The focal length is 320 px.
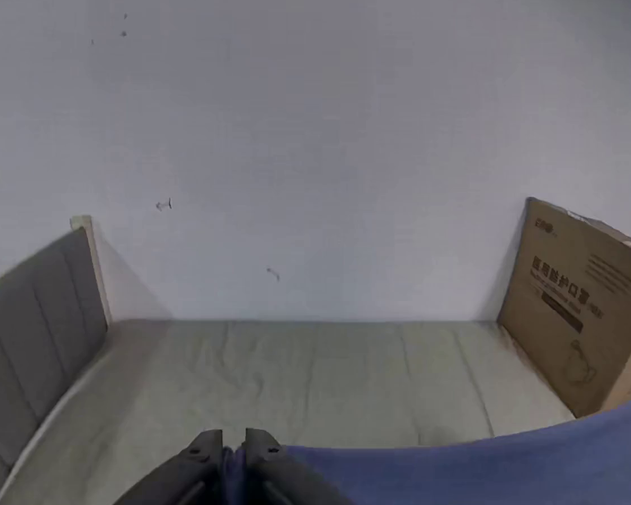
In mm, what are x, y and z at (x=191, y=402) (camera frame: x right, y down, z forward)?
(-280, 350, 647)

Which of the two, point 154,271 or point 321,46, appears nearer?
point 321,46

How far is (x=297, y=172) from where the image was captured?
2.965 feet

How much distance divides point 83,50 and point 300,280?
0.998 m

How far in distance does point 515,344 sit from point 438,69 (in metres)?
0.941

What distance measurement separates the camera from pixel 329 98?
0.846 metres

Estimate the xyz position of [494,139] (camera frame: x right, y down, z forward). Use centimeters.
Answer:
(60.2, -37.9, 94.3)

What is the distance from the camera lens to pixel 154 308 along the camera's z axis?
96.9cm

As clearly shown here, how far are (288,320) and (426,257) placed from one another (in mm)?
509

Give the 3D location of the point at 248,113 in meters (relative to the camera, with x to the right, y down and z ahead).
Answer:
(-0.166, -0.388, 0.829)

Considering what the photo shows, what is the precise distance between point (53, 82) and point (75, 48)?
0.422ft

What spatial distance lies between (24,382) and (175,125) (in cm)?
77.3

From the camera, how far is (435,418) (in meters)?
0.687

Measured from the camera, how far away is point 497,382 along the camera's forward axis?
0.831 meters

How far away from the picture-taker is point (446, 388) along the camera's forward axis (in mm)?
794

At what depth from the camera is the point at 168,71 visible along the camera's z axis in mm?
748

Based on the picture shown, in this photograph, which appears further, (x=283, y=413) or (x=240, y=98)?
(x=240, y=98)

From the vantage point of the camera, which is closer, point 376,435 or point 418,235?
point 376,435

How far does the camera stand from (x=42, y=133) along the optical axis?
716 mm

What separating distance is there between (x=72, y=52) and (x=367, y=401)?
128.7cm

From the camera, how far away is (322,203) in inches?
37.22
